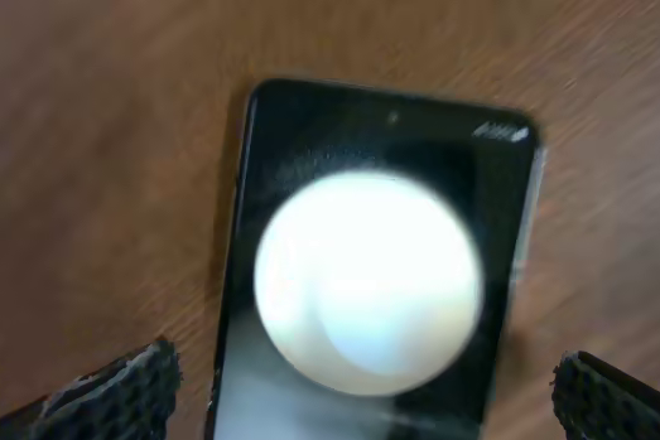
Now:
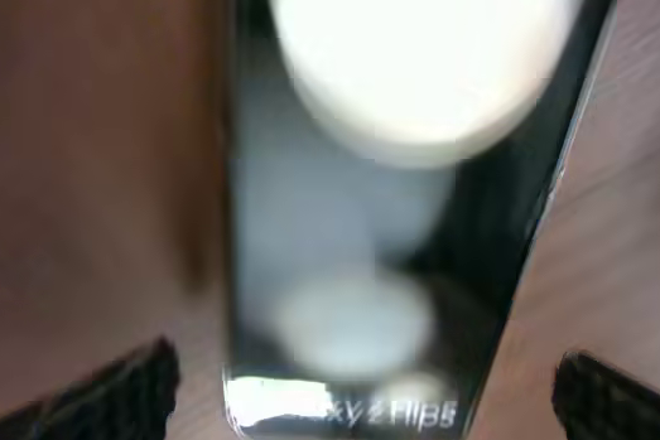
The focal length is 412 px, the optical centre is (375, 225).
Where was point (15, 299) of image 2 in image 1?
out of view
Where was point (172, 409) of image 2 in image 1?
on the gripper
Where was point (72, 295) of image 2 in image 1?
out of view
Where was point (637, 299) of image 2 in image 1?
out of view
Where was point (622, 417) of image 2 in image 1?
on the gripper
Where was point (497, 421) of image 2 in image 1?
out of view
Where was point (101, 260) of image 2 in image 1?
out of view
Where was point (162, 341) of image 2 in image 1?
on the gripper
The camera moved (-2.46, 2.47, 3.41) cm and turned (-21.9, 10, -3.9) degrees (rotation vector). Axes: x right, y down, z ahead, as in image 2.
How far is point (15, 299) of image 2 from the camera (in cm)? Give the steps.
Match in image 1: out of view, so can't triangulate
Depth by eye ≈ 10.1 cm
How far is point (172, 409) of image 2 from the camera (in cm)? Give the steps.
Match in image 1: it moves with the camera, so can't triangulate
Depth by eye ≈ 9.3 cm
